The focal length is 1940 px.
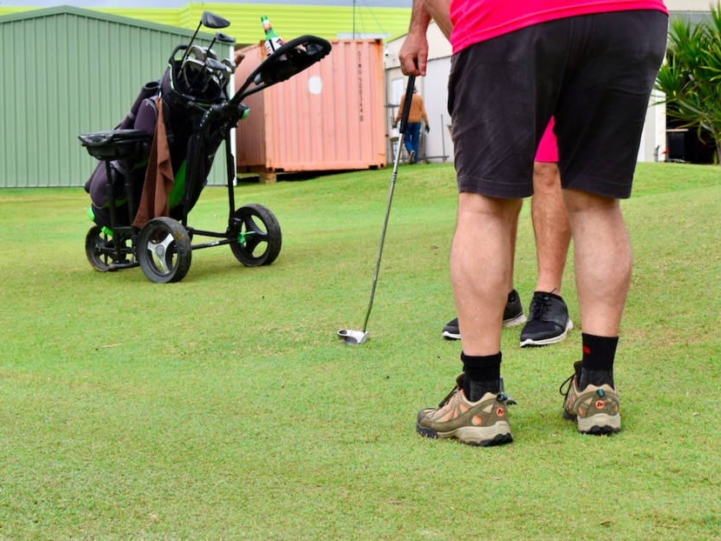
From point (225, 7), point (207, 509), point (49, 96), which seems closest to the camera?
point (207, 509)

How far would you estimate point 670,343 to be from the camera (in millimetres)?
7332

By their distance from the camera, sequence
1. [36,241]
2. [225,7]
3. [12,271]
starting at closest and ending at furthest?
[12,271]
[36,241]
[225,7]

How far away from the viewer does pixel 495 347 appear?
5257 millimetres

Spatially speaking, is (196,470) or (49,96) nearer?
(196,470)

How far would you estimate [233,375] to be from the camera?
276 inches

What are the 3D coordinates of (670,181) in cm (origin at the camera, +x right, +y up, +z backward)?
(363, 105, -2272)

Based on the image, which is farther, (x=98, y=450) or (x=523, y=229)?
(x=523, y=229)

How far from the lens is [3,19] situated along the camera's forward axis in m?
36.9

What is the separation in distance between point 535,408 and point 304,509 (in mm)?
1790

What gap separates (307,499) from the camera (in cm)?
430

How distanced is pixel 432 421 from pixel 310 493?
950 mm

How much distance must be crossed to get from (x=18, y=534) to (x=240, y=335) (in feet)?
15.3

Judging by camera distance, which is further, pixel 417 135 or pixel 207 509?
pixel 417 135

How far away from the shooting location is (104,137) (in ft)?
39.5

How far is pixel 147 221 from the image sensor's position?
1275 centimetres

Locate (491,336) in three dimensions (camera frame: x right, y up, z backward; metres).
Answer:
(0.35, -0.18, -5.23)

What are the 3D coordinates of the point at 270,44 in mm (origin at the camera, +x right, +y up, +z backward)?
(-577, 1439, -12361)

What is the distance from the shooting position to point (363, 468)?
4730 millimetres

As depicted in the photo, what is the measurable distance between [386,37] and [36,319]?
53.5m

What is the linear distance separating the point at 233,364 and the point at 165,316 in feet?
7.89

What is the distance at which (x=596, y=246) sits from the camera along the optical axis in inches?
215

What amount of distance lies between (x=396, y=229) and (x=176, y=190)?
4.13 metres
